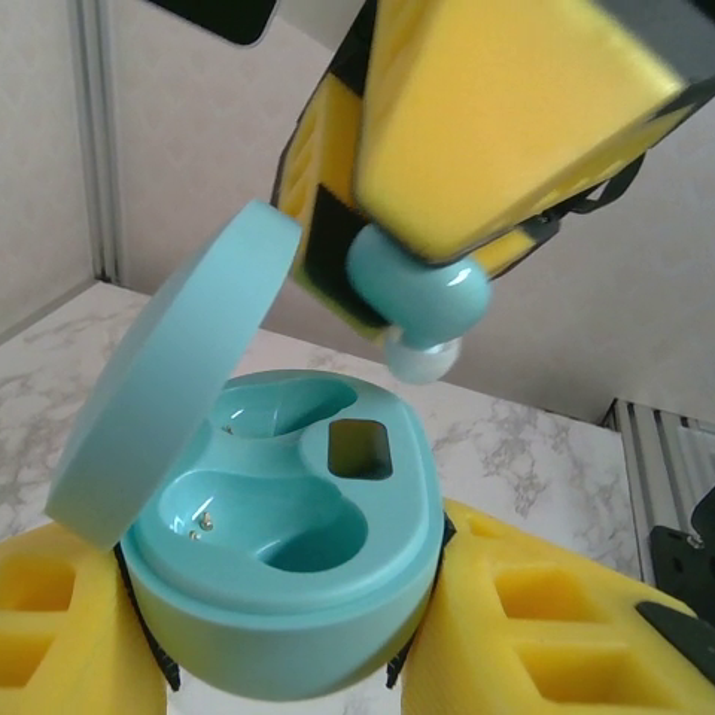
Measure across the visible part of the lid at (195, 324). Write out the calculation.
True span ~ 4.3 cm
Edges: (72, 530), (267, 205)
Apparent span = sqrt((267 - 72)**2 + (530 - 205)**2) = 379 px
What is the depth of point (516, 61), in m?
0.07
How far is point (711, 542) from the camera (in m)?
0.40
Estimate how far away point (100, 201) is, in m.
0.84
